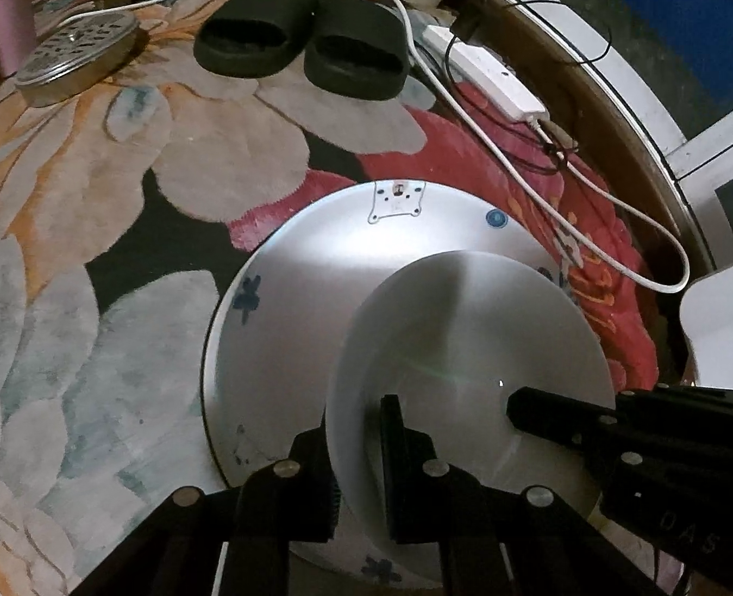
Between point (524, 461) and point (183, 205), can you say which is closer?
point (524, 461)

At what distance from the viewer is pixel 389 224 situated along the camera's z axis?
16.6cm

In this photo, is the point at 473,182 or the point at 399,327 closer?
the point at 399,327

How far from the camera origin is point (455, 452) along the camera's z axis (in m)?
0.128

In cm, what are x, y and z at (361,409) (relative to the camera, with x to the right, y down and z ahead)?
(-0.2, 3.6, 10.4)

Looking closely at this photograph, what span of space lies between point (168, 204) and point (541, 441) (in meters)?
0.232

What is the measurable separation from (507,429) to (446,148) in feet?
0.775

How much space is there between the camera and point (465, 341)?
0.139 m

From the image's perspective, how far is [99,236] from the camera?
5.84 inches

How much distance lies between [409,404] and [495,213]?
0.108m

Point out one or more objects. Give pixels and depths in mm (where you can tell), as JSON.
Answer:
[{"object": "small white plate", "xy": [469, 371], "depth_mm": 140}, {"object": "floral rug", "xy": [72, 312]}]

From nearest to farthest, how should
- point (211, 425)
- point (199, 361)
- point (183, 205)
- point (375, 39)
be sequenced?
point (211, 425)
point (199, 361)
point (183, 205)
point (375, 39)

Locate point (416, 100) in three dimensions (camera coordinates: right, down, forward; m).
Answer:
(0.048, -0.193, 0.284)

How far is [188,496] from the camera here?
2.43 inches

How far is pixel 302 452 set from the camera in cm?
8.6

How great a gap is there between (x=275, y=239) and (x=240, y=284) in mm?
23

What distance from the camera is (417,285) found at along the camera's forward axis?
0.119 metres

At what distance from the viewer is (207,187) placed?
0.599 feet
